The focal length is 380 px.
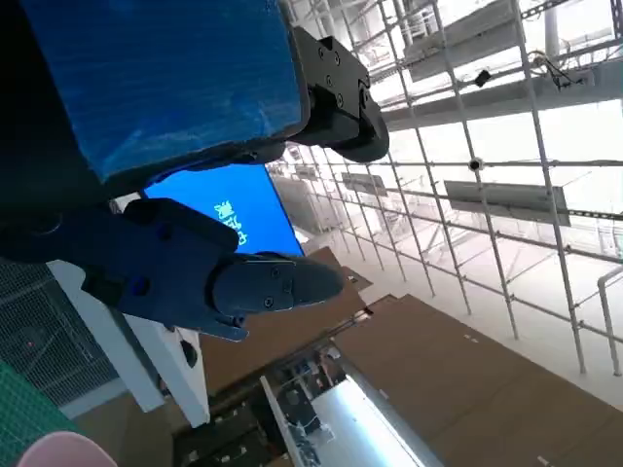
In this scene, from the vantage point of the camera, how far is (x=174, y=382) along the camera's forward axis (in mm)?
1012

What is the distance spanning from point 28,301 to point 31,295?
0.02 metres

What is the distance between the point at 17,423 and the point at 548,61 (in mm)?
2705

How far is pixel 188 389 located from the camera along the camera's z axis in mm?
1026

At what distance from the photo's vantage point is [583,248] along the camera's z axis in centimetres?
273.2

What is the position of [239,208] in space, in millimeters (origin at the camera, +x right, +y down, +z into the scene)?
(-204, -79, 1109)

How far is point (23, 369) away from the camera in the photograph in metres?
1.10

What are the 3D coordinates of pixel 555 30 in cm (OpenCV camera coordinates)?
(138.7, -116.3, 214.0)

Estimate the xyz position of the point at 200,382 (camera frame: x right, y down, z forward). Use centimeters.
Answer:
(-32.8, 43.7, 112.9)

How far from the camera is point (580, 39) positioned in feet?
6.92

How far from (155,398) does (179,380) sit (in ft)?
0.29

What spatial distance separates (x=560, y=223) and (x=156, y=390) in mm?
2872

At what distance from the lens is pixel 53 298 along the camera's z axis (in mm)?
1093

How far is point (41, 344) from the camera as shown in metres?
1.10

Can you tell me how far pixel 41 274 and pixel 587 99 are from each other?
2.61m

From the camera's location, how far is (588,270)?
273.4 centimetres

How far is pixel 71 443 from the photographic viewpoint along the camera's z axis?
306 mm
